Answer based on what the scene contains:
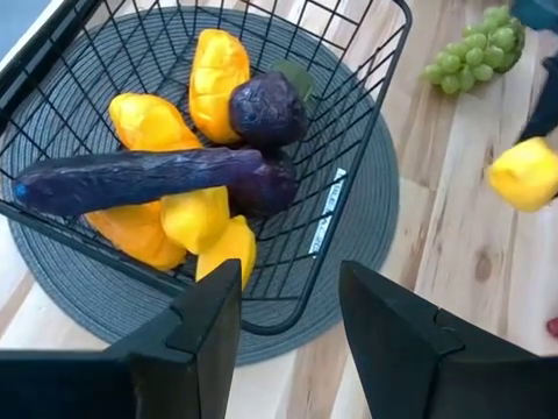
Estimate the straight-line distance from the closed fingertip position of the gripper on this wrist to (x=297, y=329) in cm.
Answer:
23.2

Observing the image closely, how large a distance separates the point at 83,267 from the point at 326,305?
0.693ft

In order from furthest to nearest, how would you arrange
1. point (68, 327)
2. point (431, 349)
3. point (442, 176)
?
point (442, 176) > point (68, 327) > point (431, 349)

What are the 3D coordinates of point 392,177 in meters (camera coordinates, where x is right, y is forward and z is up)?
(0.117, 0.395, 0.033)

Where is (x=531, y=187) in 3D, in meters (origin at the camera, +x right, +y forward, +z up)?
(0.183, 0.279, 0.015)

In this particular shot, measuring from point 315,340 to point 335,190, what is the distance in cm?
14.3

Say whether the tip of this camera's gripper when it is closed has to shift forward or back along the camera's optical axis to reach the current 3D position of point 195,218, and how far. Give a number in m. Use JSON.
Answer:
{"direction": "forward", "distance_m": 0.150}

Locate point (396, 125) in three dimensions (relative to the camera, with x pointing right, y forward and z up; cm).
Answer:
(12.9, 42.0, 9.3)

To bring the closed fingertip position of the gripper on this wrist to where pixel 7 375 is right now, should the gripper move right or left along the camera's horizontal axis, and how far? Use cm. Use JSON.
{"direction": "left", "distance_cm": 3.0}

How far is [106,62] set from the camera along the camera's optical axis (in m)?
0.365

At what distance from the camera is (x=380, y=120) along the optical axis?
0.416 m

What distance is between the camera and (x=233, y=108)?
0.296m

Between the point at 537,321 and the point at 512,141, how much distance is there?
0.202 m

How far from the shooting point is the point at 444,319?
0.072 metres

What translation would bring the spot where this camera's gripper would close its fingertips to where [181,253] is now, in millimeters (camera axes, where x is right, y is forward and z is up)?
(-82, 183, -14)

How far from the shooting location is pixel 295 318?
0.203 meters

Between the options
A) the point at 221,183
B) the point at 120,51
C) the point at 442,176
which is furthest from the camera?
the point at 442,176

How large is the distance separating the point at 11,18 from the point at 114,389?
0.472 m

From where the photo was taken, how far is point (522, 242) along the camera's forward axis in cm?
40.2

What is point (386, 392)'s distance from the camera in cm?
7.8

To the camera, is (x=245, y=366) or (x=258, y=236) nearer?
(x=245, y=366)

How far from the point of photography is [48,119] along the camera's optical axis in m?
0.335

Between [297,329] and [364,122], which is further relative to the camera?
[364,122]

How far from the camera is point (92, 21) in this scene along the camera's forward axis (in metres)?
0.382

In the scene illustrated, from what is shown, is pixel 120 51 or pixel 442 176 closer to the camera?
pixel 120 51

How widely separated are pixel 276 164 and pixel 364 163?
4.83 inches

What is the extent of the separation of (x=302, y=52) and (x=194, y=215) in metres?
0.255
